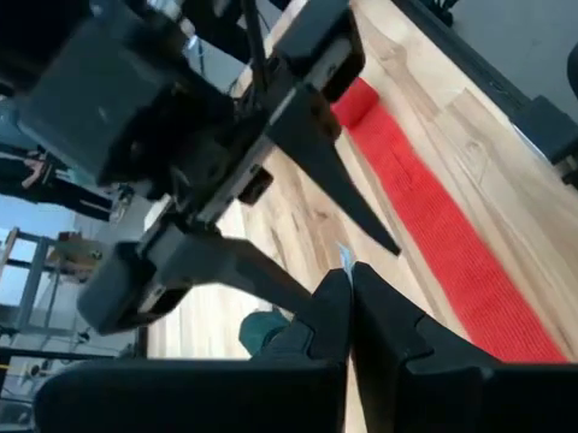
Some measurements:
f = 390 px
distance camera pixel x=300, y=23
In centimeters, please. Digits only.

16.5

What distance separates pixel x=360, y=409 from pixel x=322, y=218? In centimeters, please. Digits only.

21.6

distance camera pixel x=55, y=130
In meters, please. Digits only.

0.135

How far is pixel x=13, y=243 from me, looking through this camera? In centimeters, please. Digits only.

400.0

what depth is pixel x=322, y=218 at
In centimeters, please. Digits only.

47.3

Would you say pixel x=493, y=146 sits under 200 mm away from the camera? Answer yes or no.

No.

